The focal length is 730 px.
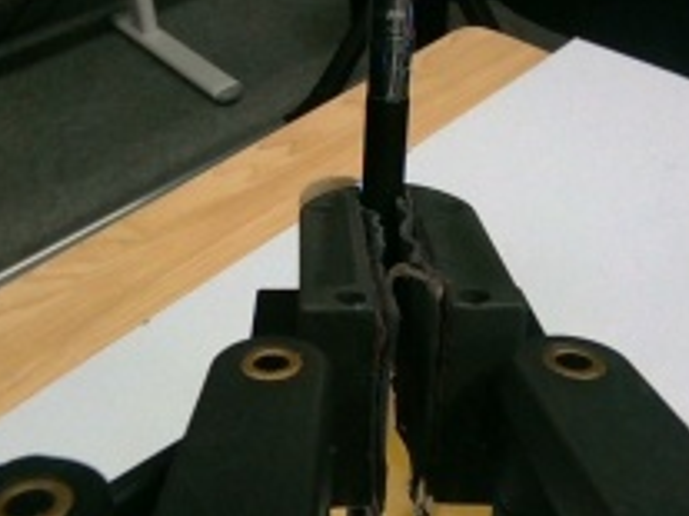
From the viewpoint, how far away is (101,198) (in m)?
1.380

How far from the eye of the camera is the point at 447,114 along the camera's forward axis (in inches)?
20.58

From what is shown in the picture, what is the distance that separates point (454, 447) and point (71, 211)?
54.53 inches

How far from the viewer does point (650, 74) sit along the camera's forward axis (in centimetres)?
51.9

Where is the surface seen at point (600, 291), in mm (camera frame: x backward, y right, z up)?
(-380, 132, -17)

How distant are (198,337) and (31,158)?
127.7cm

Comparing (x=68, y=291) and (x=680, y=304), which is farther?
(x=68, y=291)

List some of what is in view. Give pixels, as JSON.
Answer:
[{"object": "black pen", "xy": [391, 28]}]

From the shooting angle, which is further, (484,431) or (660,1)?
(660,1)

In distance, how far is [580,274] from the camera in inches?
15.28

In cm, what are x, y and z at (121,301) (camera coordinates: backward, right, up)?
(-40.3, -12.6, -2.4)

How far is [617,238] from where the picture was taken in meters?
0.406

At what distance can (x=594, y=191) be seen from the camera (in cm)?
43.4

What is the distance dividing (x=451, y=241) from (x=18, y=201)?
144.6 cm

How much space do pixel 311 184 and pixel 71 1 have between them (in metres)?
1.776

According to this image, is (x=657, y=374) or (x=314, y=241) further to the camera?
(x=657, y=374)

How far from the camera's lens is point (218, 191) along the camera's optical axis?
0.469 m

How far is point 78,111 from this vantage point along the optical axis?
1579 mm
